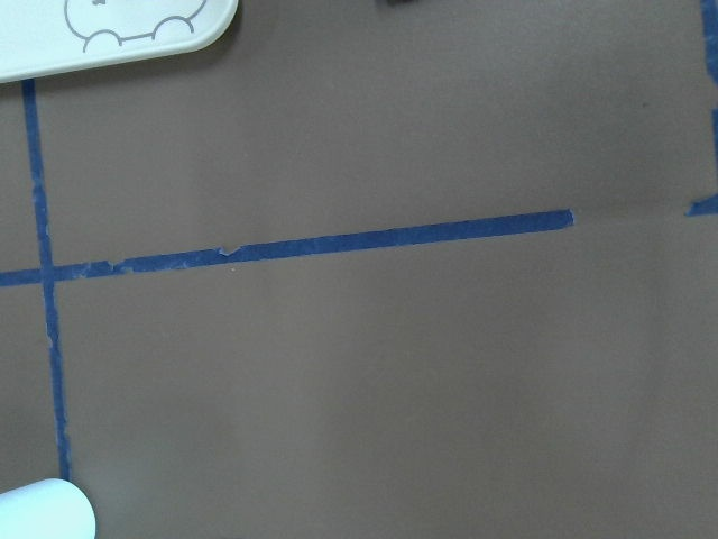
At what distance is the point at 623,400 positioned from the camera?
263 millimetres

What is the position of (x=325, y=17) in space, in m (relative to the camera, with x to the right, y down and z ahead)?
(-0.020, -0.142, 0.294)

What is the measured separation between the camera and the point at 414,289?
0.286 m

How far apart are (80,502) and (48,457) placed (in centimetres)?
4.1

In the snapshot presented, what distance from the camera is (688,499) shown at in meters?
0.256

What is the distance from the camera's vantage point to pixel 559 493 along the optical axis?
27.0 cm

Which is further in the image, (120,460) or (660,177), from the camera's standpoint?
(120,460)

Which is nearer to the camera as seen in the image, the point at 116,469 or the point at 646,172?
the point at 646,172

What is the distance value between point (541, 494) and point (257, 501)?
16.2 cm

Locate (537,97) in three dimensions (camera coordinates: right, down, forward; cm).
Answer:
(9.2, -8.8, 26.9)

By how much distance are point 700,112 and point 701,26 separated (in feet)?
0.138

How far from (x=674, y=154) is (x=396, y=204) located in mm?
140

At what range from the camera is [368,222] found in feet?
0.954

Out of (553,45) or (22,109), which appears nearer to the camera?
(553,45)

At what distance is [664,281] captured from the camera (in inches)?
10.11

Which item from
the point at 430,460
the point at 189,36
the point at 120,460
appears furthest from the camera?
the point at 120,460

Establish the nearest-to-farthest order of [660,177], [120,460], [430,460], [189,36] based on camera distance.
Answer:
1. [660,177]
2. [430,460]
3. [189,36]
4. [120,460]

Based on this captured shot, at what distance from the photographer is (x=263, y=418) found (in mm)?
308

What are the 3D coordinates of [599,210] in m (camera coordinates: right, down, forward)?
(0.121, -0.029, 0.263)

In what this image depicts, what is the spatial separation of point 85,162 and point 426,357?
0.247 m

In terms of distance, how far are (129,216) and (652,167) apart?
0.298 m

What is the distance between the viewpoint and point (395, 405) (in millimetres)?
290

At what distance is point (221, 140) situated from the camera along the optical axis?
311mm
